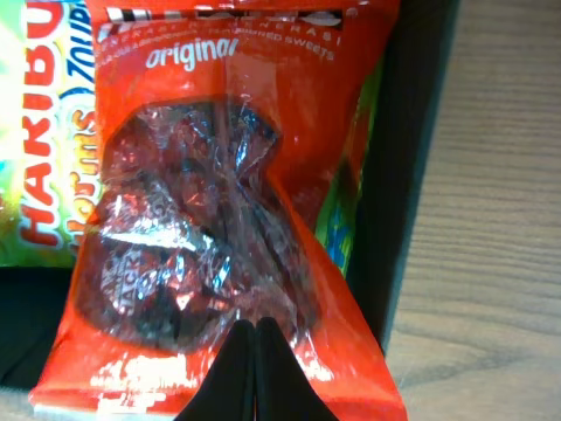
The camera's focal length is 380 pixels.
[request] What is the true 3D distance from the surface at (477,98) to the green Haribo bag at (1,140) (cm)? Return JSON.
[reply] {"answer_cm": 21.1}
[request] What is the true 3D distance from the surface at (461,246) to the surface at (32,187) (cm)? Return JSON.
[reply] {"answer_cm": 20.3}
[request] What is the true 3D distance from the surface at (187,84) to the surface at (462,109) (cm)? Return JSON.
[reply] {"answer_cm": 12.6}
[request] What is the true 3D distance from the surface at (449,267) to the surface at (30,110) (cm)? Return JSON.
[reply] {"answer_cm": 20.7}
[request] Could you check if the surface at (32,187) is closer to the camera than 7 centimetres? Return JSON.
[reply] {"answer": false}
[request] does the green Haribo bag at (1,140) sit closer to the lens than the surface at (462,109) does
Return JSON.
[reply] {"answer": true}
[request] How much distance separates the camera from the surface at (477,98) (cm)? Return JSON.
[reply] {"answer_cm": 17.7}
